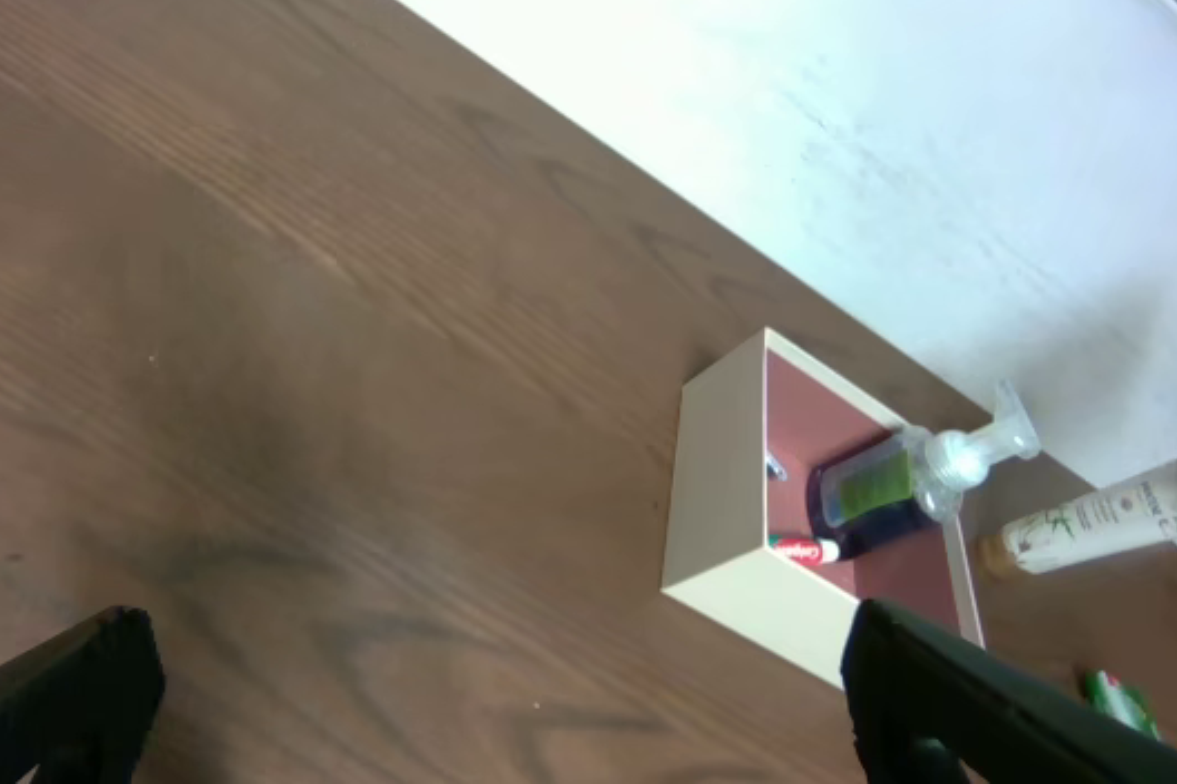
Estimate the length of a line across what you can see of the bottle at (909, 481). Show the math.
Physical span ~ 16.4 cm
Edges: (812, 526), (1031, 425)
Span in the image = sqrt((1031 - 812)**2 + (526 - 425)**2) = 241 px
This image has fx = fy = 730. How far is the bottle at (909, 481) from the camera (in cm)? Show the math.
Distance = focal length * physical span / span in the image = 730 * 16.4 / 241 = 49.7 cm
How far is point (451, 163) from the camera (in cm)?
59.4
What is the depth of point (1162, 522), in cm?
57.8
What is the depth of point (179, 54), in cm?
50.5
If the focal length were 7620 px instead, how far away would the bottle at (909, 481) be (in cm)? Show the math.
Distance = focal length * physical span / span in the image = 7620 * 16.4 / 241 = 518.5 cm
